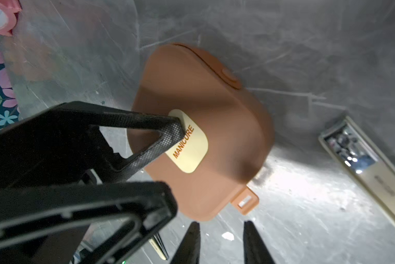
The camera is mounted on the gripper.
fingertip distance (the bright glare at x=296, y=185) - 0.068 meters
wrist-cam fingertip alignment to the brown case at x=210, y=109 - Left: 0.001 meters and up: 0.051 meters
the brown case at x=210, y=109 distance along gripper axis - 0.044 meters
